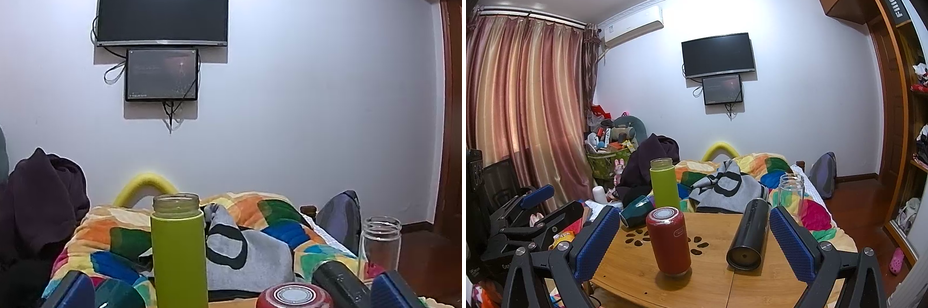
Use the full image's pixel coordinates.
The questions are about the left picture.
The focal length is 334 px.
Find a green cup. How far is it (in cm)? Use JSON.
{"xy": [180, 268], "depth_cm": 36.1}
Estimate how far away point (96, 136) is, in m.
1.77
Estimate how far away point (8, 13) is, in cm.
148.0
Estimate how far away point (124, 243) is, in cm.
89.5
